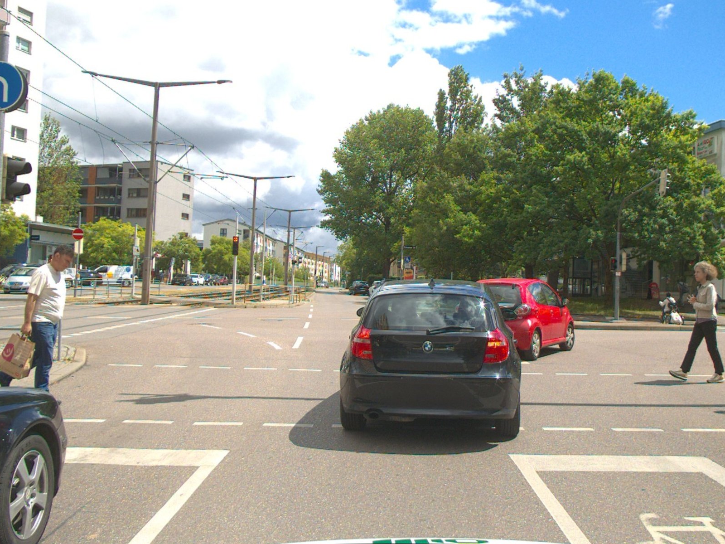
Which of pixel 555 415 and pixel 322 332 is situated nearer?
pixel 555 415

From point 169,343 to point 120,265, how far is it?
5892 centimetres

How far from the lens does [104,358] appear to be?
40.5 ft

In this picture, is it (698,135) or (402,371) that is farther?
(698,135)

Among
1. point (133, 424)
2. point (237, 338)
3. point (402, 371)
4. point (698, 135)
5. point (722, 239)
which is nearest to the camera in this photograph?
point (402, 371)

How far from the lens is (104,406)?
323 inches

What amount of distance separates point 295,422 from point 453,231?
1573 inches

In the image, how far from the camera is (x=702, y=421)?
24.9ft

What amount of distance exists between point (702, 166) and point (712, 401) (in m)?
33.4

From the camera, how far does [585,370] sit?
1164 centimetres

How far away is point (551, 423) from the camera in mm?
7332

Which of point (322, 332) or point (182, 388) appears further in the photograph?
point (322, 332)

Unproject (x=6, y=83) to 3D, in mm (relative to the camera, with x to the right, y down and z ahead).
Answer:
(-4539, -2297, 9519)

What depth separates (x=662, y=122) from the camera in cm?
3505

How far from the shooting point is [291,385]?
32.4ft

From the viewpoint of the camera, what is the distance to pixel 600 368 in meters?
11.9

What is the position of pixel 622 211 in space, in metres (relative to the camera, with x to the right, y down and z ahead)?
(12.27, -2.71, 34.07)

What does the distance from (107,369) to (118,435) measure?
178 inches

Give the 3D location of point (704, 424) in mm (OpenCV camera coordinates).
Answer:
(3535, 1502, 7436)

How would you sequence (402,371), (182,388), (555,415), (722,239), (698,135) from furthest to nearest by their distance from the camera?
(722,239) > (698,135) > (182,388) > (555,415) > (402,371)

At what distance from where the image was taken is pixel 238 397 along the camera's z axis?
8.82 metres

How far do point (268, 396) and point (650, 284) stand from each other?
136ft

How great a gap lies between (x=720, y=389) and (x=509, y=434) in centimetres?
463
